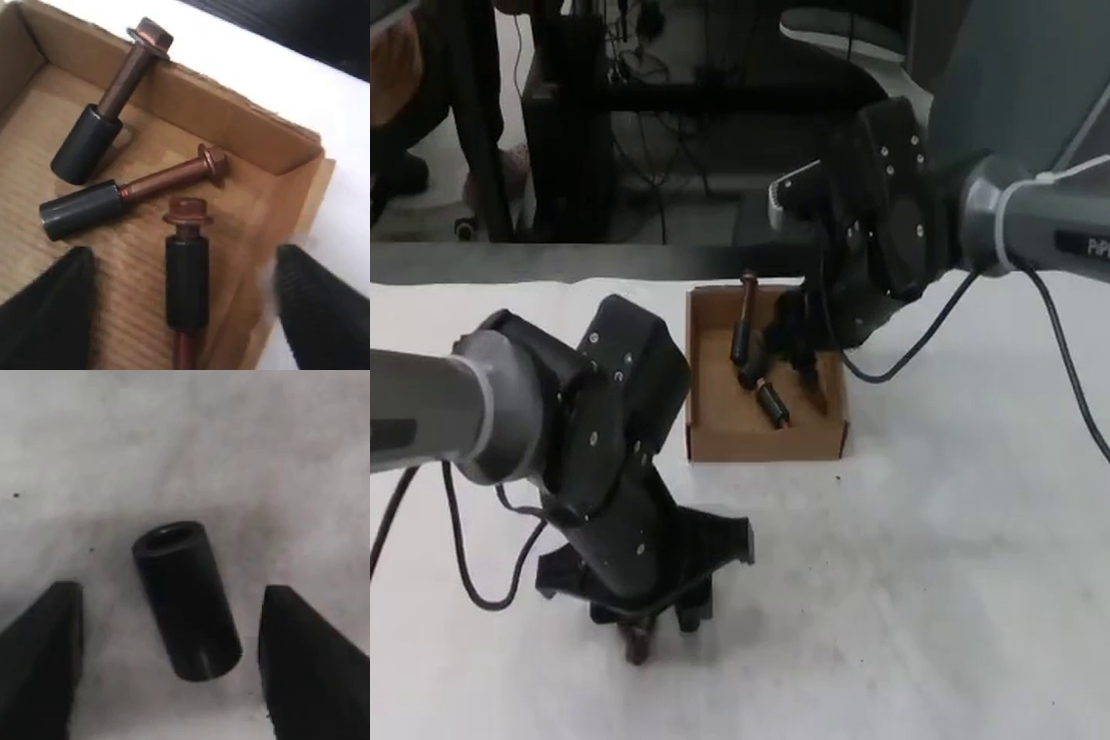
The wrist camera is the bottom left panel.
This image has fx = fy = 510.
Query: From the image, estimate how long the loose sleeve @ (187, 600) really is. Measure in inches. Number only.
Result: 1.4
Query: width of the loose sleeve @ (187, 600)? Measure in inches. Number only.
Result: 0.7
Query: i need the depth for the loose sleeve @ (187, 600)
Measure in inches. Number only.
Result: 4.4
